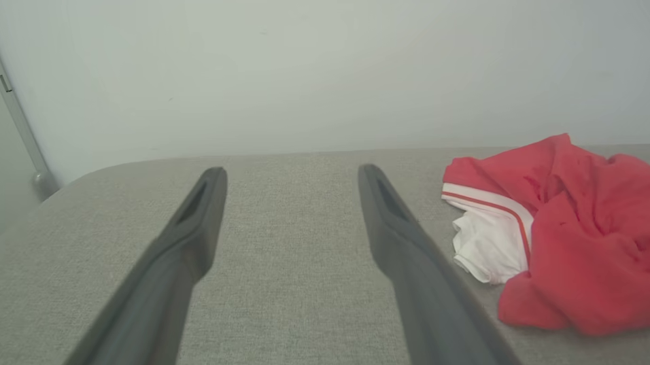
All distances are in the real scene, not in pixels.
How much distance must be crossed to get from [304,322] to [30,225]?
14.22 inches

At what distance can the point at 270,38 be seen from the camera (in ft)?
1.93

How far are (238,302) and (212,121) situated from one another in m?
0.49

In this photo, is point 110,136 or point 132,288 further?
point 110,136

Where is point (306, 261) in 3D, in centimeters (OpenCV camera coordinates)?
(-1.6, 6.9, 30.0)

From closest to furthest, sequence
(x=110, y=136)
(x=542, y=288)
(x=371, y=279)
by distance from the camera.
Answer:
(x=542, y=288) < (x=371, y=279) < (x=110, y=136)

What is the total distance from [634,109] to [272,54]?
0.73 meters

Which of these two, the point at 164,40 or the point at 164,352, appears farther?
the point at 164,40

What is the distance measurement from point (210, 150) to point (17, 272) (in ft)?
1.42

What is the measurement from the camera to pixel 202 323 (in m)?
0.25

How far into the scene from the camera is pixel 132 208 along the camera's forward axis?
38.4 centimetres

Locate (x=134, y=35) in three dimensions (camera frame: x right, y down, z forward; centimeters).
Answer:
(-35.8, -27.6, 58.1)

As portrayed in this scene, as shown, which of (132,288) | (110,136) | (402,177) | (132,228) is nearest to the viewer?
(132,288)

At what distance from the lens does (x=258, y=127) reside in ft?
2.22

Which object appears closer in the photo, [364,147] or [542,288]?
[542,288]

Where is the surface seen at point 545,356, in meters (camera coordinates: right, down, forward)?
(0.144, 0.113, 0.228)

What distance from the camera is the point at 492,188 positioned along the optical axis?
0.34 meters

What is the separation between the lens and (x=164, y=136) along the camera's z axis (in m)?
0.69

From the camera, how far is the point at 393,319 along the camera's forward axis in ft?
0.83

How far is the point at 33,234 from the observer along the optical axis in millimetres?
355

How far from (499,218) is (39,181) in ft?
2.90

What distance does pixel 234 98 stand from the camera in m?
0.65

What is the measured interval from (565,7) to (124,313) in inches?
29.89
